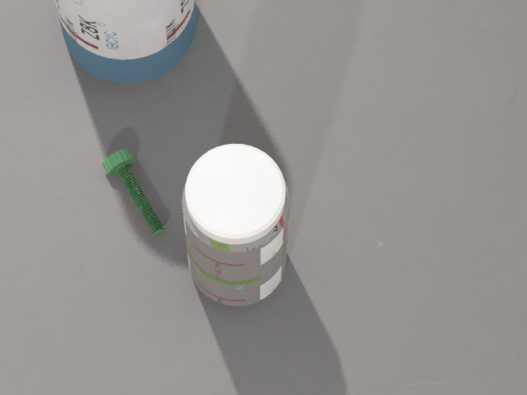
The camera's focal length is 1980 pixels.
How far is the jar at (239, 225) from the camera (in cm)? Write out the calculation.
Actual span ≈ 5.8 cm
Edge pixels: (184, 225), (287, 225)
Span in pixels = 287 − 184 = 103 px
Distance from the camera = focal length × actual span / span in pixels = 1980 × 5.8 / 103 = 111.5 cm
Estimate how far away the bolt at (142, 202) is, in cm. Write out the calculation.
Actual span ≈ 5.9 cm
Edge pixels: (113, 153), (160, 233)
Span in pixels = √((160 − 113)² + (233 − 153)²) = 93 px
Distance from the camera = focal length × actual span / span in pixels = 1980 × 5.9 / 93 = 125.6 cm
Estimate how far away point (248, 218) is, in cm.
109.4
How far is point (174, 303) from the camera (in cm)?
122.5
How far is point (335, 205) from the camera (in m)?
1.245
